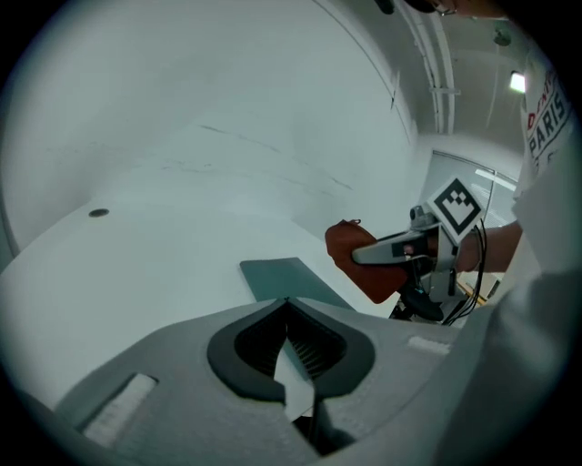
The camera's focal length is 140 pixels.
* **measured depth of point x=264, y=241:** 405 millimetres
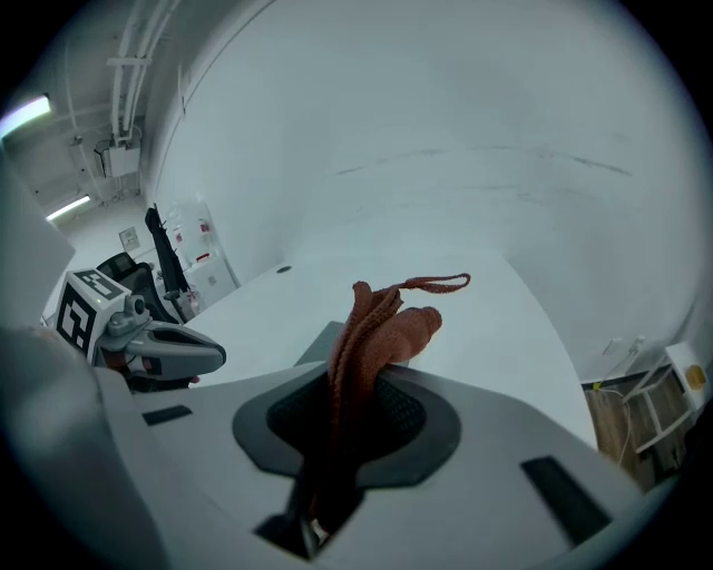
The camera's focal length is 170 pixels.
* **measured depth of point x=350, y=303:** 372 millimetres
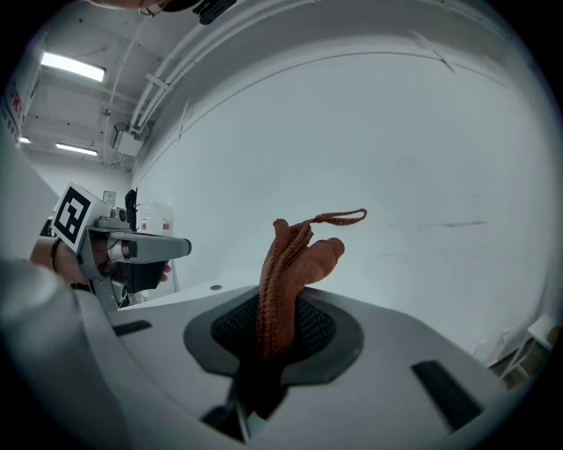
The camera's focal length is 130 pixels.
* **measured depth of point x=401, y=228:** 395 millimetres
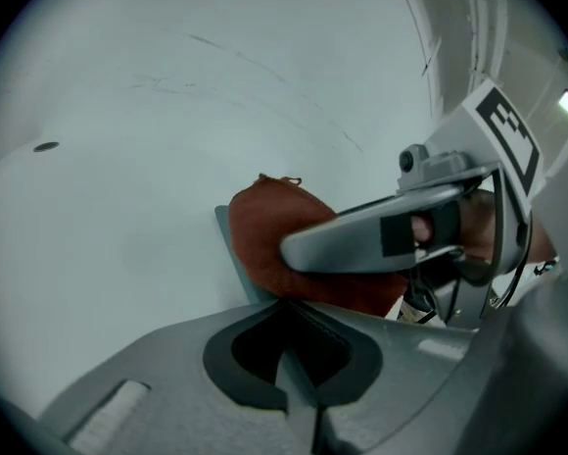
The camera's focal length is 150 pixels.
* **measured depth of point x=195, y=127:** 349 millimetres
